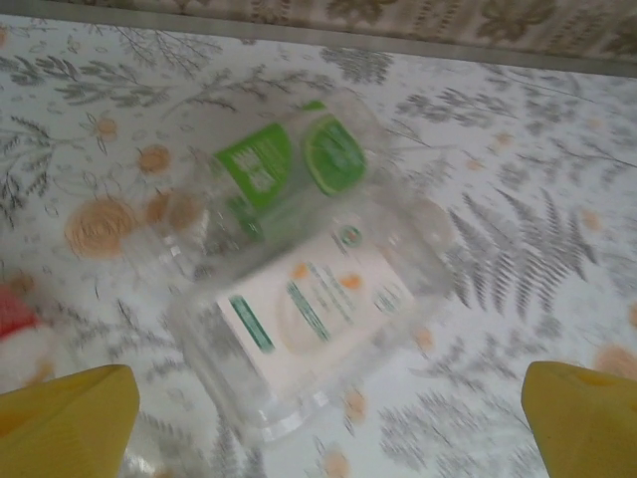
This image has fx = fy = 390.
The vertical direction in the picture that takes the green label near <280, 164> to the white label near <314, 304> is down.
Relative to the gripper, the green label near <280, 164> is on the left.
